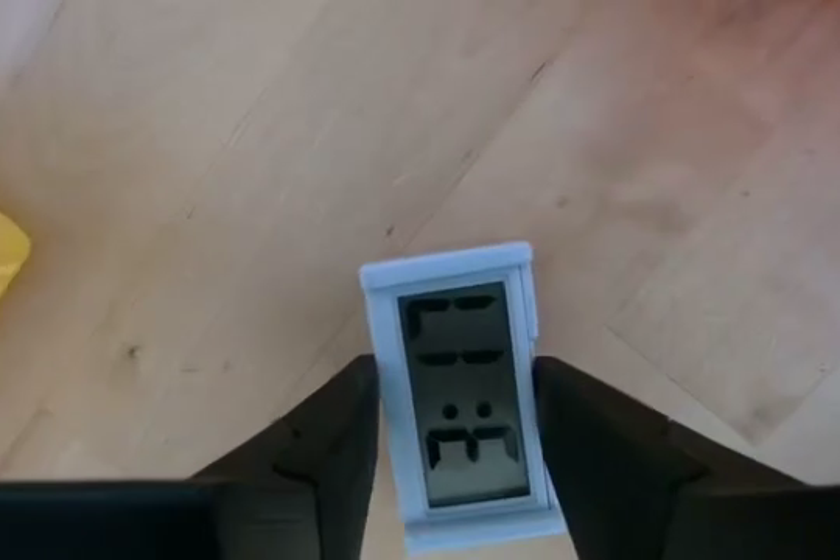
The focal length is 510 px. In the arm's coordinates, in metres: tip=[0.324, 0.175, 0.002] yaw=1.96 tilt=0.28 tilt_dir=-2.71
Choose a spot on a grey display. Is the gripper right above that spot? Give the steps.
Grey display: at (469, 395)
Where the gripper would land: (455, 374)
Gap right in the picture ≈ 0.002 m
Gap up in the picture ≈ -0.004 m
Picture right, in the arm's axes = (cos(yaw), sin(yaw)) = (cos(1.96), sin(1.96)) = (-0.379, 0.925)
Picture up, in the arm's axes = (-sin(yaw), cos(yaw)) = (-0.925, -0.379)
Move = gap right × picture right + gap up × picture up = 0.002 × (-0.379, 0.925) + (-0.004) × (-0.925, -0.379) = (0.003, 0.003) m
Goal = tip + move = (0.324, 0.175) + (0.003, 0.003) = (0.327, 0.178) m
Length of the move = √(0.003² + 0.003²) = 0.004 m
Lined up (within 0.02 m)? 0.004 < 0.02, so yes
